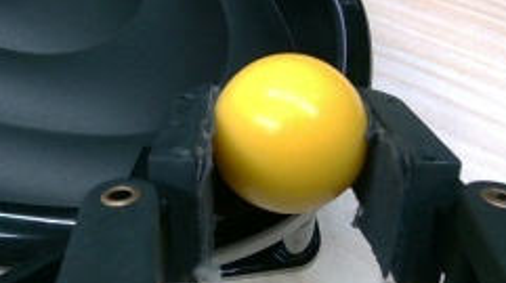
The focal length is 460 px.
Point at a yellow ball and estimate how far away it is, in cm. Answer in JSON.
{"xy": [290, 114], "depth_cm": 8.7}
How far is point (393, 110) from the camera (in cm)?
9.4
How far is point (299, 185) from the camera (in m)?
0.087
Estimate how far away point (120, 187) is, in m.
0.072
